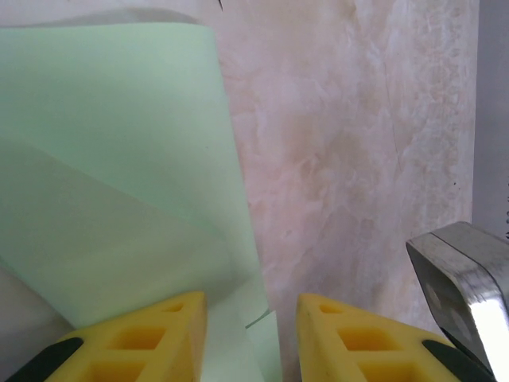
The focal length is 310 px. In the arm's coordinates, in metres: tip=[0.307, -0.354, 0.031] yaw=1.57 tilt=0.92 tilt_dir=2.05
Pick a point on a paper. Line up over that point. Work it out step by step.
Paper: at (126, 214)
Where the gripper would land: (217, 294)
Gap right in the picture ~ -0.030 m
Gap up in the picture ~ 0.030 m
Picture right, in the arm's axes = (cos(yaw), sin(yaw)) = (cos(1.57), sin(1.57)) = (0.001, 1.000)
Picture up, in the arm's axes = (-sin(yaw), cos(yaw)) = (-1.000, 0.001)
Move = gap right * picture right + gap up * picture up = -0.030 * (0.001, 1.000) + 0.030 * (-1.000, 0.001) = (-0.030, -0.030) m
New position = tip + move = (0.307, -0.354) + (-0.030, -0.030) = (0.277, -0.384) m
Length of the move = sqrt((-0.030)**2 + (-0.030)**2) = 0.042 m
Lined up already (within 0.02 m)? 0.042 >= 0.02, so no
